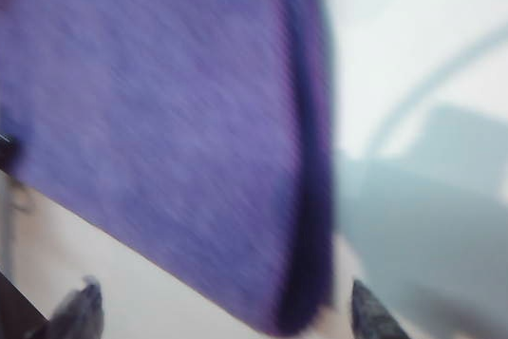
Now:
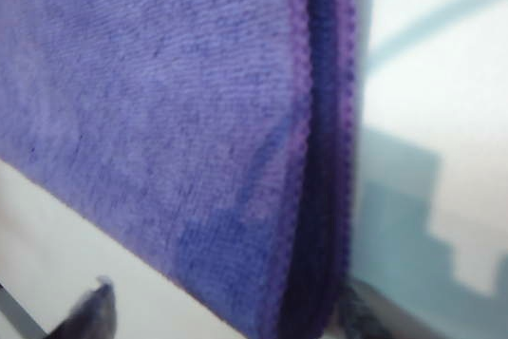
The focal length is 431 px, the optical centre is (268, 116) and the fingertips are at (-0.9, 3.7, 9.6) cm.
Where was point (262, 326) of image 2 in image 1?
[266, 318]
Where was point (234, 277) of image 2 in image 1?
[247, 284]
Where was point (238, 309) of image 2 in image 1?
[250, 306]
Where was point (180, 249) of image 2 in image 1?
[207, 266]
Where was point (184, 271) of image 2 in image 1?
[209, 282]
